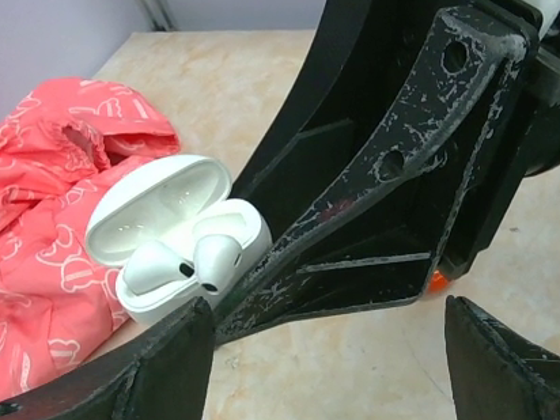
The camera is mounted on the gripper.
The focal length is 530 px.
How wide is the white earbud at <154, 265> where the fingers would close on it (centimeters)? 1.7
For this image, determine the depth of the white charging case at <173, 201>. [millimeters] 158
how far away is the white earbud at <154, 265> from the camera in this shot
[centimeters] 15.0
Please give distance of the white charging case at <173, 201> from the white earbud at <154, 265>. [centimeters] 2.1
